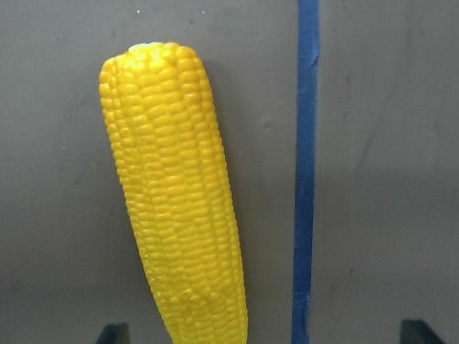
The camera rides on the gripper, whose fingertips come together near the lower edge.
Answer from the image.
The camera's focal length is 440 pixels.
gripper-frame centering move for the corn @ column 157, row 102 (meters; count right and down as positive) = -0.041, -0.084
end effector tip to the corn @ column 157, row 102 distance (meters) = 0.099
